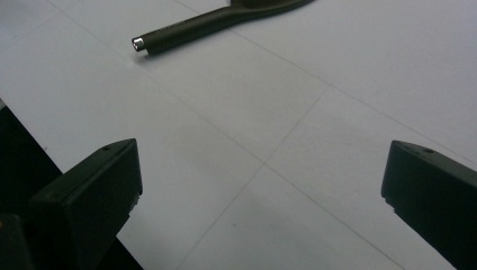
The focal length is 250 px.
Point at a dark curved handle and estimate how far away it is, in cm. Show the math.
Pixel: (188, 30)
Edges: (136, 48), (240, 12)
Size in the image = √((240 - 136)² + (48 - 12)²) = 110 px
Actual size ≈ 10.8 cm
Distance from the camera = focal length × actual size / size in the image = 250 × 10.8 / 110 = 24.5 cm
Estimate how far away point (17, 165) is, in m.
0.214
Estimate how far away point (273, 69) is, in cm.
22.5
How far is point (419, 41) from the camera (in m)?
0.224
